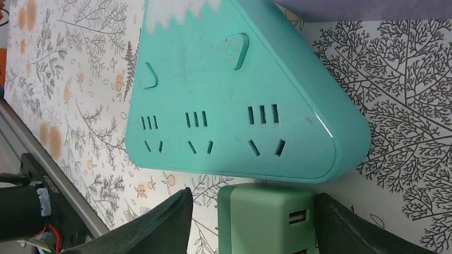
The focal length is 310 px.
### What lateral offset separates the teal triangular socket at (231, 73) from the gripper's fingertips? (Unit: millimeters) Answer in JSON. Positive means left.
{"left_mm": 9}

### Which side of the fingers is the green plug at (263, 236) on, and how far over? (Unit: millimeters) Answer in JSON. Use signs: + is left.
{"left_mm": -5}

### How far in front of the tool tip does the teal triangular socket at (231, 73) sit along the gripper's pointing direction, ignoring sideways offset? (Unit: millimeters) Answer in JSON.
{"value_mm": 33}

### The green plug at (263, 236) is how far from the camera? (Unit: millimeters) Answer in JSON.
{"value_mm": 141}

